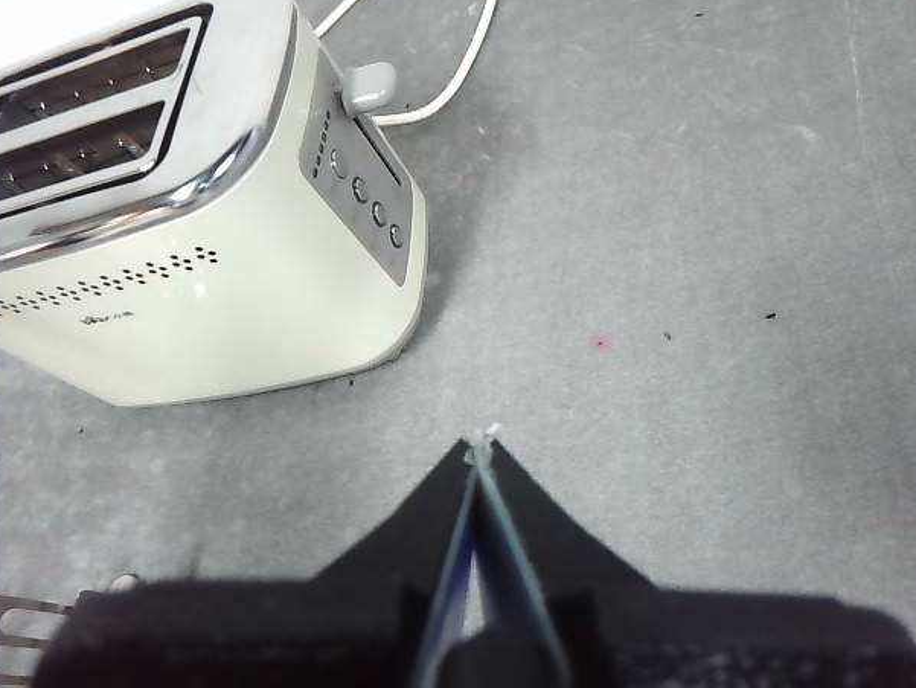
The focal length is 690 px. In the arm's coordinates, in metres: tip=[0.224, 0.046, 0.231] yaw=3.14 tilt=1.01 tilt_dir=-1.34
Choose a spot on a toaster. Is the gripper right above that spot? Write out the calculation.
Toaster: pixel (204, 261)
Going straight down, the gripper lands at: (659, 643)
Gap right in the picture ≈ -0.161 m
Gap up in the picture ≈ 0.144 m
Picture right, in the arm's axes = (cos(yaw), sin(yaw)) = (cos(3.14), sin(3.14)) = (-1.000, 0.002)
Picture up, in the arm's axes = (-sin(yaw), cos(yaw)) = (-0.002, -1.000)
Move = gap right × picture right + gap up × picture up = -0.161 × (-1.000, 0.002) + 0.144 × (-0.002, -1.000) = (0.161, -0.144) m
New position = tip + move = (0.224, 0.046) + (0.161, -0.144) = (0.385, -0.098) m
Length of the move = √(0.161² + (-0.144)²) = 0.216 m
Lined up (within 0.02 m)? 0.216 ≥ 0.02, so no
